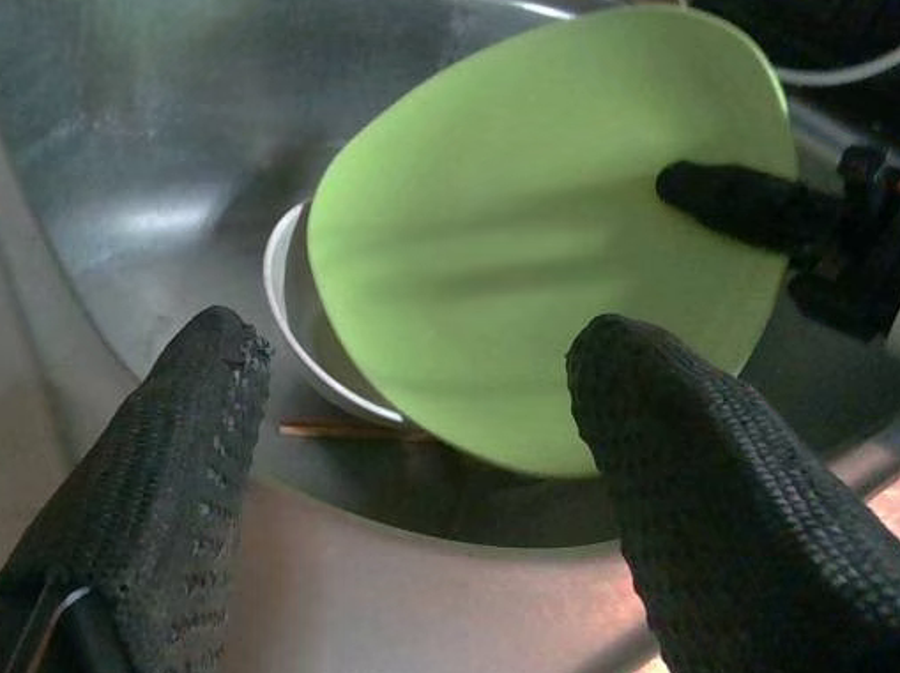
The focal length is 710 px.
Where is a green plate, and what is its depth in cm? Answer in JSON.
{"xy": [490, 218], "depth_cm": 36.0}
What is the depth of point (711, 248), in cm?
29.7
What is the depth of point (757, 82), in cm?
29.9
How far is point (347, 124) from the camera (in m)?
0.485
